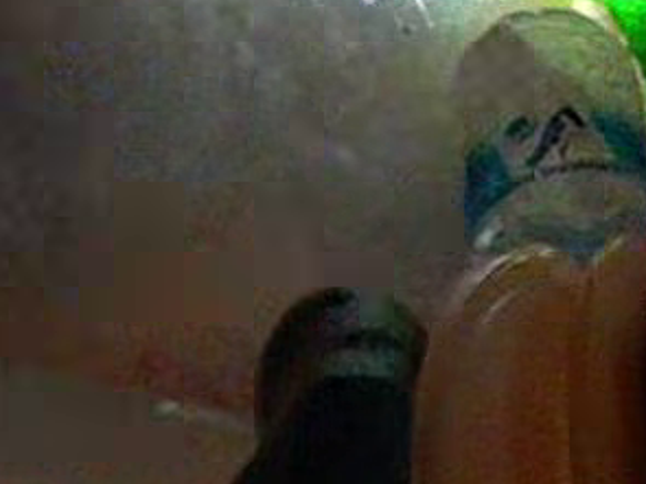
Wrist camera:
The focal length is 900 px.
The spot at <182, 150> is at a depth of 20 centimeters.
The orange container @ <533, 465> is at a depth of 7 centimeters.
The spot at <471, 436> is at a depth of 8 centimeters.
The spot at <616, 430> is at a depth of 7 centimeters.
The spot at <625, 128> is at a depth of 20 centimeters.
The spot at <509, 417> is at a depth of 8 centimeters.
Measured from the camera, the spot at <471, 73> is 23 centimeters away.
